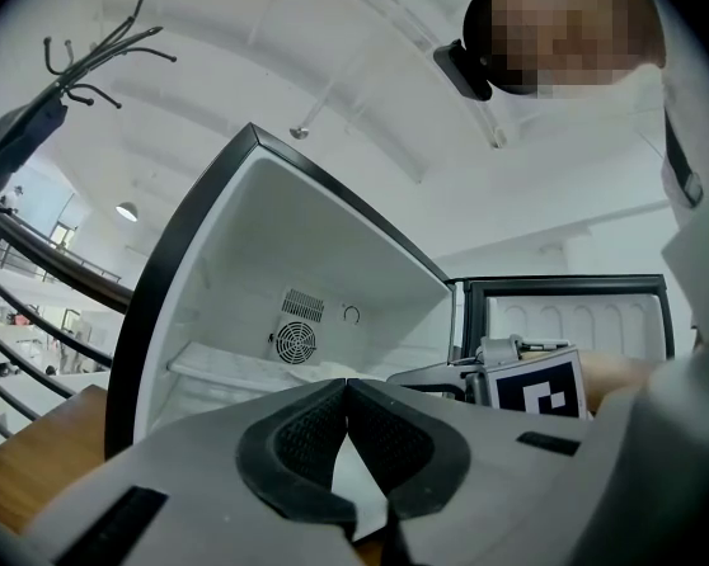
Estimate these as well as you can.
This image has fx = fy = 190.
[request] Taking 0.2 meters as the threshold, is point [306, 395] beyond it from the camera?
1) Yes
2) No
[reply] 2
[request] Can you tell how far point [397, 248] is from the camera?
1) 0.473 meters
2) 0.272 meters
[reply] 2
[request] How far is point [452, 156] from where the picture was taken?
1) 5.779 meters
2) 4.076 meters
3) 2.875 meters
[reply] 3
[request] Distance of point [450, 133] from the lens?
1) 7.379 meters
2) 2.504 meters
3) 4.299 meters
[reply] 2
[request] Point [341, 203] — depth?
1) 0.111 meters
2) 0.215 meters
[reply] 2
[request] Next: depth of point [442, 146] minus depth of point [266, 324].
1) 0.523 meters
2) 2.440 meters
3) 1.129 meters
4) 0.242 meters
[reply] 2
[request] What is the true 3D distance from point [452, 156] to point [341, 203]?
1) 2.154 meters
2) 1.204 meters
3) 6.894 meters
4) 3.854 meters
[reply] 4
